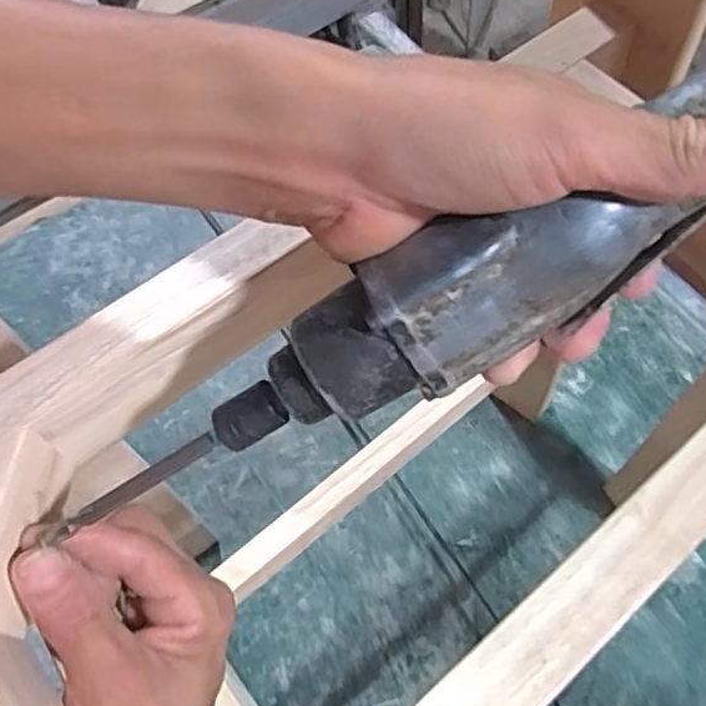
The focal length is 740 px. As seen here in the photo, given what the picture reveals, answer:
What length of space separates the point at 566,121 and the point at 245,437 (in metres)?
0.15

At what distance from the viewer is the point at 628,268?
0.800 ft

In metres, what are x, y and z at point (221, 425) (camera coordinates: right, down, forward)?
(-0.046, 0.025, 0.263)

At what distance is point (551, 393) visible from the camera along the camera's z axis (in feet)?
2.81

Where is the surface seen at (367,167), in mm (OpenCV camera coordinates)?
(5, -55, 215)

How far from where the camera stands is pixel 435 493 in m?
0.86

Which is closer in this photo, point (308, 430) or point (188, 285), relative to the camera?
point (188, 285)

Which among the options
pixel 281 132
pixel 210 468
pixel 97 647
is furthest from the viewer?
pixel 210 468

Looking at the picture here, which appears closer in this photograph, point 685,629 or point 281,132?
point 281,132

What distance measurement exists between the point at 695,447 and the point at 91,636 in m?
0.23

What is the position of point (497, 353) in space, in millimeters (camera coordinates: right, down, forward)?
(48, 0, 242)

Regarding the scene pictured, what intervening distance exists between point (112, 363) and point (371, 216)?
133mm

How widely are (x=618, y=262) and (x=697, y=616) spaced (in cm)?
65.9

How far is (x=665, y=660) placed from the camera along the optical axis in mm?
726

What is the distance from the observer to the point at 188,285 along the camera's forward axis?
1.030 feet

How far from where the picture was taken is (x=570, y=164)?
19.9 cm

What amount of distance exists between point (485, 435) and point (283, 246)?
1.964ft

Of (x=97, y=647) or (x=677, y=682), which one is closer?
(x=97, y=647)

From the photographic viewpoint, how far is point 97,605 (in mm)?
289

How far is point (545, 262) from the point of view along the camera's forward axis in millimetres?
225

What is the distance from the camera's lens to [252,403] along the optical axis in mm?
261

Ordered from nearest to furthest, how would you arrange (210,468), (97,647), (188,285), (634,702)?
(97,647), (188,285), (634,702), (210,468)

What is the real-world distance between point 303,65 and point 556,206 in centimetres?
8.6
